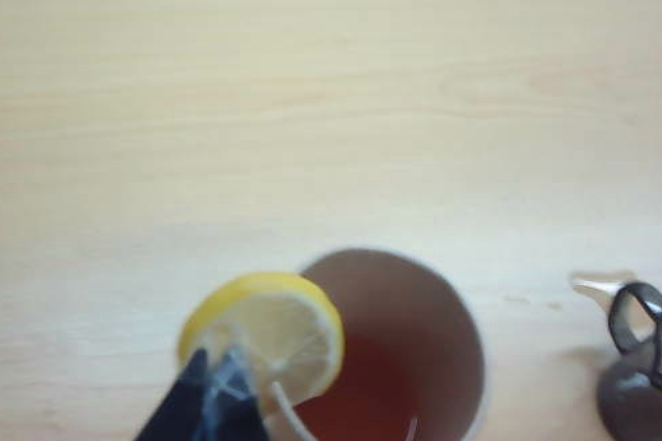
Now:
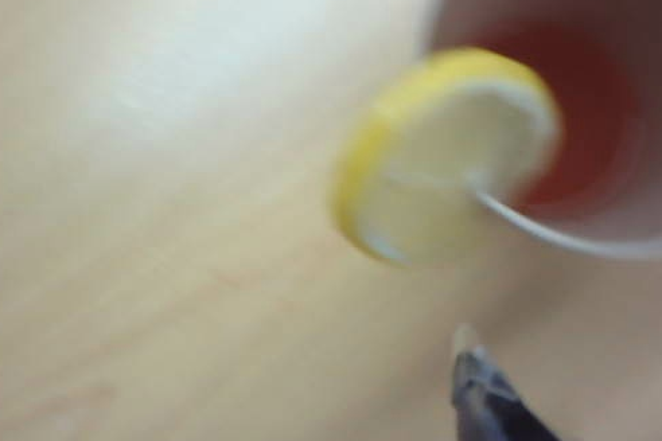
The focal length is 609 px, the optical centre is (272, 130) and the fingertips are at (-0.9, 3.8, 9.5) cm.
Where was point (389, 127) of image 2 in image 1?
[243, 289]
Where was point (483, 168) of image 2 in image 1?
[286, 364]
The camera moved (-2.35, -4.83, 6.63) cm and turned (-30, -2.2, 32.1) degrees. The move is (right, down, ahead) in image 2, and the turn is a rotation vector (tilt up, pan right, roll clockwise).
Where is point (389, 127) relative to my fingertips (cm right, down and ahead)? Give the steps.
Same point in image 1: (243, 289)
Lens distortion: small
With the camera's turn undone = (243, 289) rotated by (30, 2.2, -32.1) degrees = (266, -36)
Shift in y = -36 - 127 = -163 px
Pixels from centre = -36 - 130 = -166 px
Depth = (focal length * move down - pixels from centre * move ahead) / shift = (609 * (-4.83) - (-166) * 6.63) / (-163) = (-2941.47 - (-1100.58)) / (-163) = -1840.89 / (-163) = 11.3 cm
Right of the camera = (x - centre x) * depth / focal length = (389 - 272) * 11.3 / 609 = 2.2 cm
Down from the camera = (y - centre y) * depth / focal length = (127 - 130) * 11.3 / 609 = -0.1 cm
From the fingertips = (right, down, depth) - fingertips = (2.2, -0.1, 11.3) - (-0.9, 3.8, 9.5) = (3.1, -3.9, 1.8) cm
Between the fingers? no
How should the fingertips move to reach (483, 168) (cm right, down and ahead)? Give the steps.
Same point in image 1: (286, 364)
Lens distortion: small
With the camera's turn undone = (286, 364) rotated by (30, 2.2, -32.1) degrees = (338, 2)
Shift in y = 2 - 168 = -166 px
Pixels from centre = 2 - 130 = -128 px
Depth = (focal length * move down - pixels from centre * move ahead) / shift = (609 * (-4.83) - (-128) * 6.63) / (-166) = (-2941.47 - (-848.64)) / (-166) = -2092.83 / (-166) = 12.6 cm
Right of the camera = (x - centre x) * depth / focal length = (483 - 272) * 12.6 / 609 = 4.4 cm
Down from the camera = (y - centre y) * depth / focal length = (168 - 130) * 12.6 / 609 = 0.8 cm
From the fingertips = (right, down, depth) - fingertips = (4.4, 0.8, 12.6) - (-0.9, 3.8, 9.5) = (5.3, -3.0, 3.1) cm
Between the fingers? no
